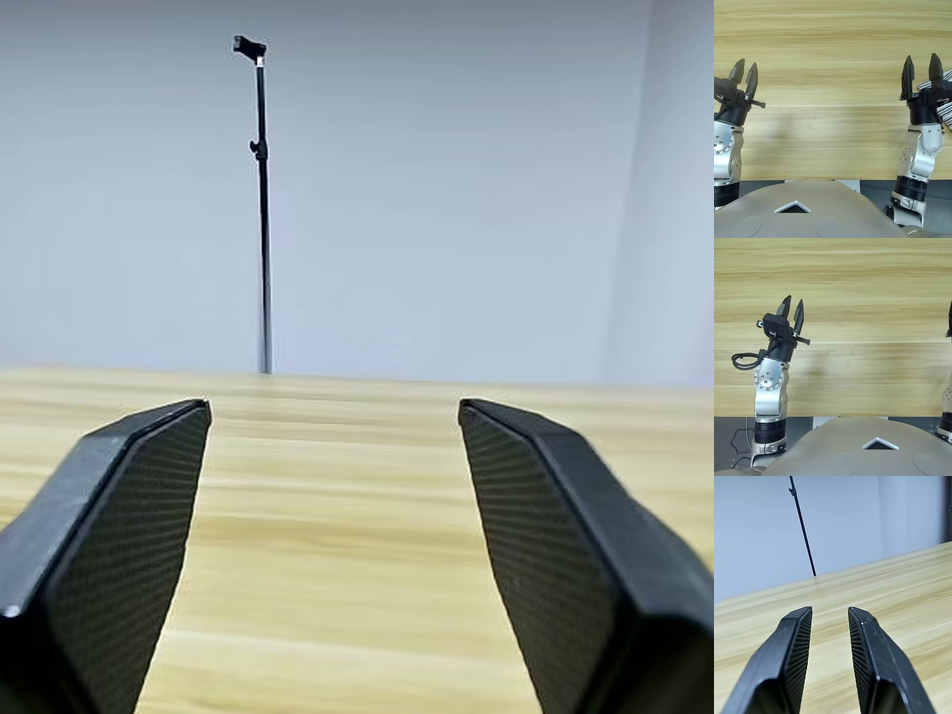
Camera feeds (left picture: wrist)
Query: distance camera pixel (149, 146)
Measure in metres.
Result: Roughly 1.197 meters.
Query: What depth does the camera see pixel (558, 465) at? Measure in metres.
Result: Roughly 0.065 meters.
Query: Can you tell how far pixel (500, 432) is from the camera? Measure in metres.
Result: Roughly 0.079 meters.
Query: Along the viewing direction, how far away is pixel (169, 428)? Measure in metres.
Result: Roughly 0.078 meters.
